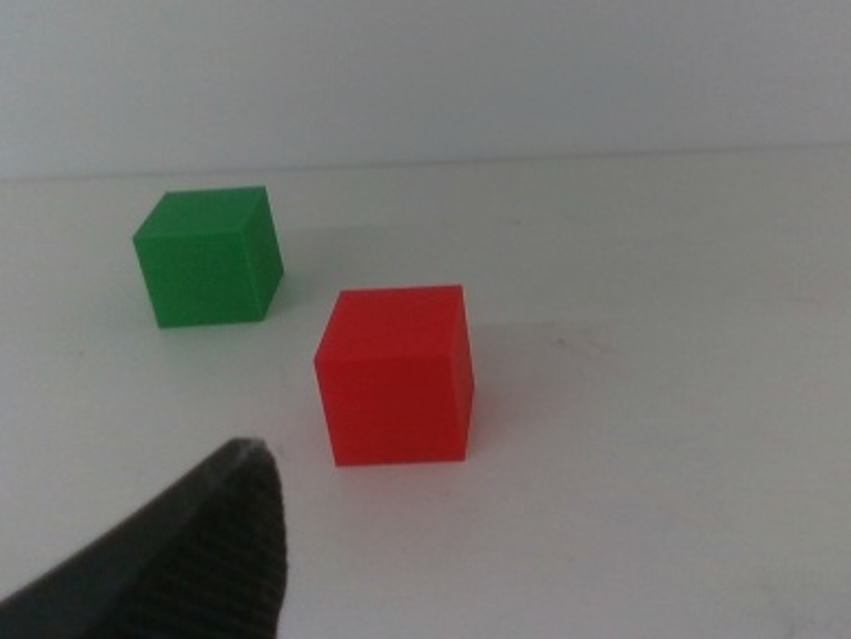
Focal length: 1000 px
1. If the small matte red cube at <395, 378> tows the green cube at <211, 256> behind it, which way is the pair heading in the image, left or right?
right
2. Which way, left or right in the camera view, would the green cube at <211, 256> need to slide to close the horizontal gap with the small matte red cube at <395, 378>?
right
